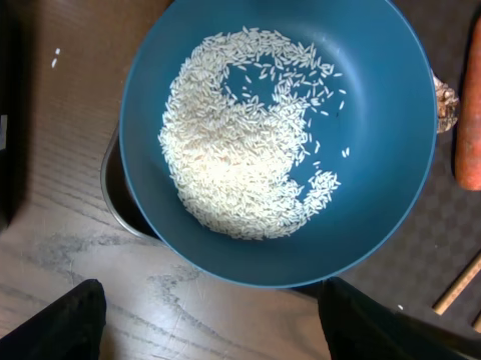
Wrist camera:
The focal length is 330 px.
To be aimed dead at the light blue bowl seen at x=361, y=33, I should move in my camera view up.
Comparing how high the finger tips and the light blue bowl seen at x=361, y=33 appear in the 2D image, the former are lower.
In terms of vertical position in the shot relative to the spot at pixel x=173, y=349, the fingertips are further up.
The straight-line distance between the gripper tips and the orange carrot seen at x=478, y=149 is 0.263 metres.
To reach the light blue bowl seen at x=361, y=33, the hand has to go right.
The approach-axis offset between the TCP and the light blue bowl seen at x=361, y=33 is 0.167 metres.
